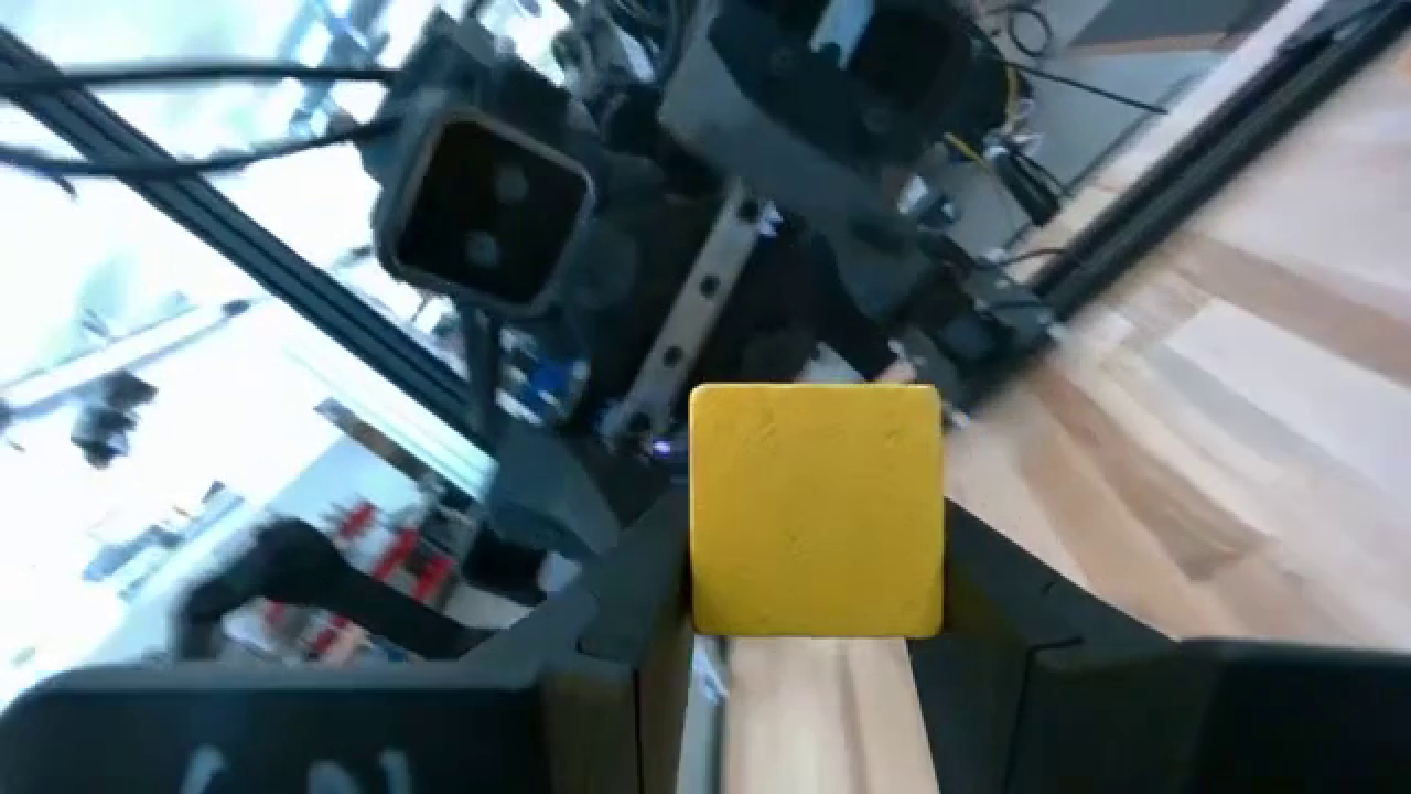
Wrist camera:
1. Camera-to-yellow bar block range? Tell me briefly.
Somewhere near 3 in.
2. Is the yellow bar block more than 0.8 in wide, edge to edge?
yes
